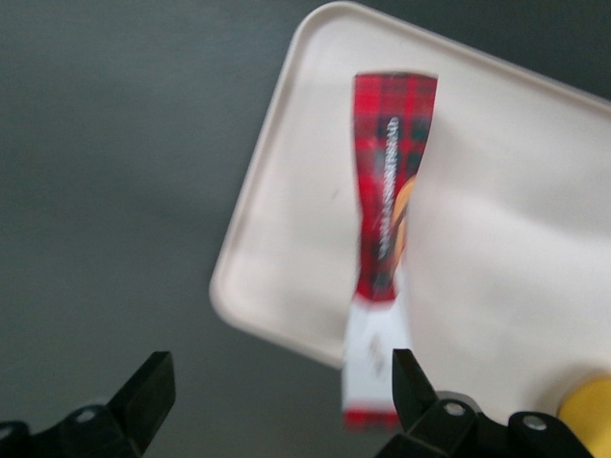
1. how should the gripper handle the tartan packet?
Grip it gently across its narrow width so the contents don't get crushed.
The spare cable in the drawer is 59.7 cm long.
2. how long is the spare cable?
The spare cable is 59.7 cm long.
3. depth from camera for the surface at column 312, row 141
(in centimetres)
approximately 29.4 cm
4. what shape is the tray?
It's a rectangle with rounded corners.
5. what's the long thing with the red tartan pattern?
It's a packet of shortbread.
